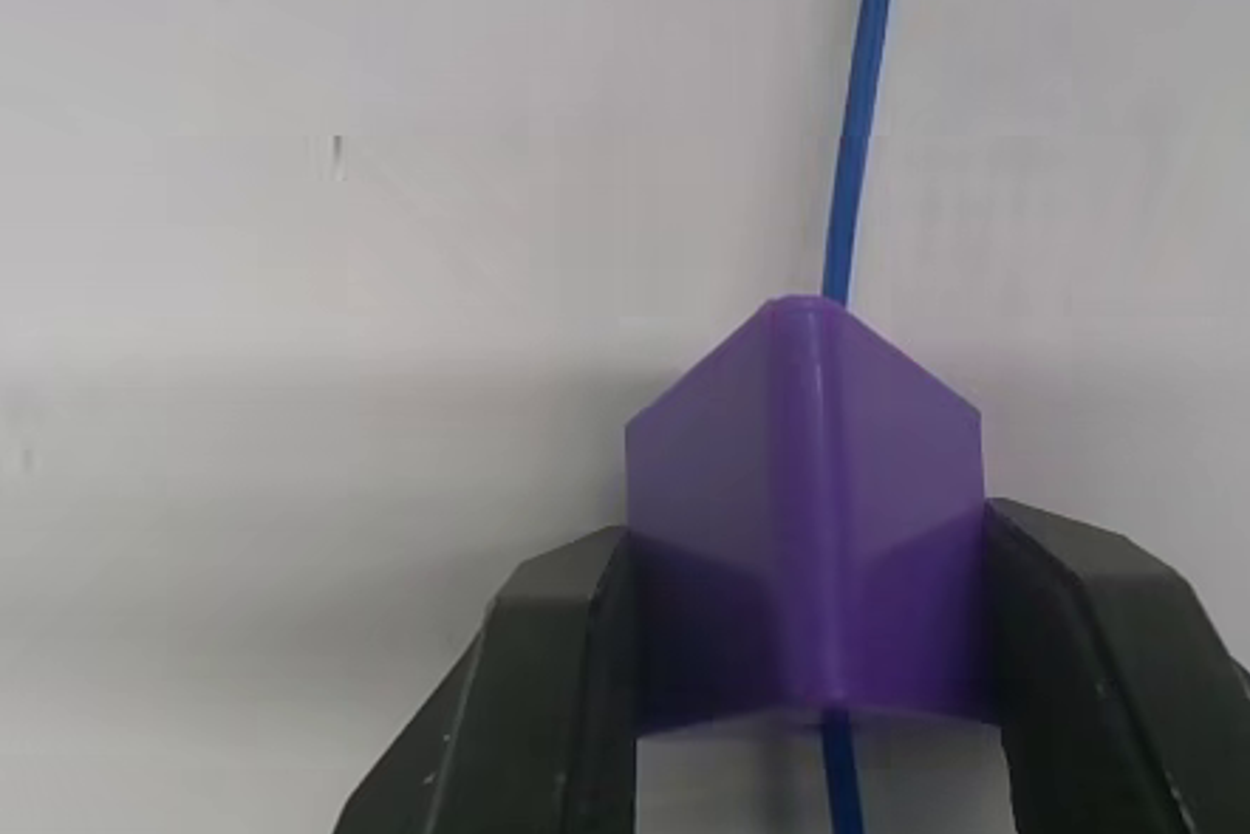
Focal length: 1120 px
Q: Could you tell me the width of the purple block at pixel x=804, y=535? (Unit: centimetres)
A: 3.0 centimetres
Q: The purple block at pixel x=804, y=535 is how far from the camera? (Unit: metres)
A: 0.077 metres
